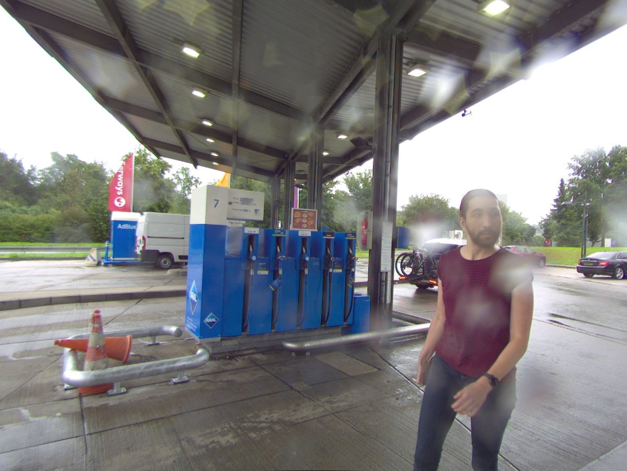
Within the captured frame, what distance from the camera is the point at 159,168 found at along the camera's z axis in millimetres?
43470

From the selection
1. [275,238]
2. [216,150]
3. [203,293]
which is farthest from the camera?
[216,150]

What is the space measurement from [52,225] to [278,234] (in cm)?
4215

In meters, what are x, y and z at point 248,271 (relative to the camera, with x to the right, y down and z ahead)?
(-0.82, 0.44, 4.89)

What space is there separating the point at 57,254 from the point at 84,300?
54.9 ft

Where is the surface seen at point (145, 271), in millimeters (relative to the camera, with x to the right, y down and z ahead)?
(-6391, 1324, 14761)

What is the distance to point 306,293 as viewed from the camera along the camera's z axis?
5.36 meters

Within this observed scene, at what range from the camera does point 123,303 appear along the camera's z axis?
806 cm

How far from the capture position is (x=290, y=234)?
5364mm

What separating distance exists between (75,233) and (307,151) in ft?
114

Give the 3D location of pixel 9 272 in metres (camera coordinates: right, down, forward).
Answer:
(-10.66, 1.26, 13.61)

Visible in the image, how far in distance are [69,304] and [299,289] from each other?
533cm

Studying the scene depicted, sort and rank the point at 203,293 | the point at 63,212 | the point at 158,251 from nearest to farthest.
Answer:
the point at 203,293, the point at 158,251, the point at 63,212

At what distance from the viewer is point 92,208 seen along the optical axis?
40.0m

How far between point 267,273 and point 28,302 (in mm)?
5833

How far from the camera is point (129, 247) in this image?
19.0 m

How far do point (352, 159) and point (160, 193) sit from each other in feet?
95.7

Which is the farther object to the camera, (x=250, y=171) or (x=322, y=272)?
(x=250, y=171)

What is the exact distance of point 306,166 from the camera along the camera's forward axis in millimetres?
12084

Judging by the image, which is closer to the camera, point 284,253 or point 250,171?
point 284,253

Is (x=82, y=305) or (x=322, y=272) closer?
(x=322, y=272)

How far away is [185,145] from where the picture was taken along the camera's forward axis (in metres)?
20.1

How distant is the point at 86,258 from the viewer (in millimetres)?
18116
